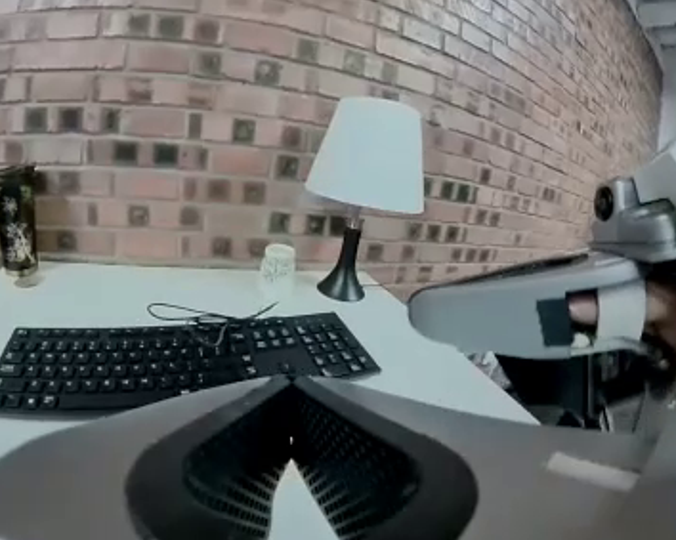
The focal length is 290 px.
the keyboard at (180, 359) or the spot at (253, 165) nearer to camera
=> keyboard at (180, 359)
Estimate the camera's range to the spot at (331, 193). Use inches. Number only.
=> 17.3
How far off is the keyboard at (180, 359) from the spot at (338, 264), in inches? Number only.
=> 14.0
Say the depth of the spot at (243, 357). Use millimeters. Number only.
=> 315
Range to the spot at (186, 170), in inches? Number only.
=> 18.7
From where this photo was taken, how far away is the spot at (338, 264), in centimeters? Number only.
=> 57.3
